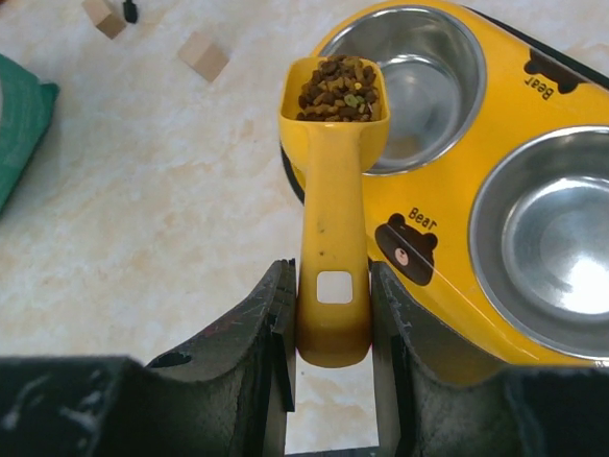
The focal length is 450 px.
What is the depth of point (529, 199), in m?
0.298
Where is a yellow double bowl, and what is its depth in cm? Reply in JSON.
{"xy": [449, 295], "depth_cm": 28.5}
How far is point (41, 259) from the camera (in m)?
0.468
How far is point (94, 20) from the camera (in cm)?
50.7
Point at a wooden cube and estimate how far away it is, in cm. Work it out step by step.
Position in the image: (201, 54)
Edges: (193, 69), (213, 43)
Span in pixels = √((213 - 193)² + (69 - 43)²) = 33 px
Physical span ≈ 3.2 cm
Depth = focal length · physical span / span in pixels = 450 · 3.2 / 33 = 43.6 cm
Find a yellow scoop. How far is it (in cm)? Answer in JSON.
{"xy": [333, 149], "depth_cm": 18.7}
